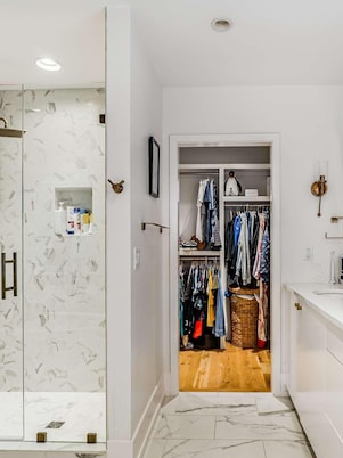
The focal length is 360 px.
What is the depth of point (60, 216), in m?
2.584
